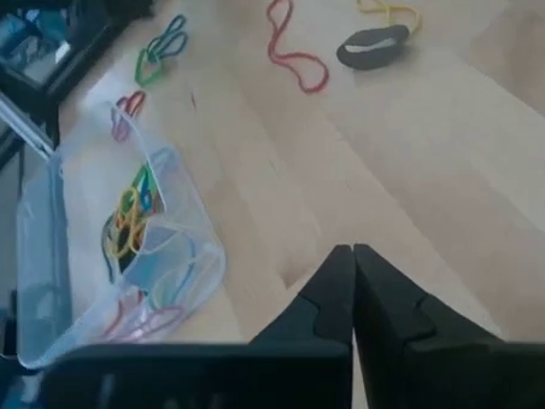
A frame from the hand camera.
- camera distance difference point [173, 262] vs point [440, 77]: 4.9 centimeters.
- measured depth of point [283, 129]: 32.7 centimeters.
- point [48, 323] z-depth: 41.0 centimeters.
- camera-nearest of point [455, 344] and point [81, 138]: Point [455, 344].
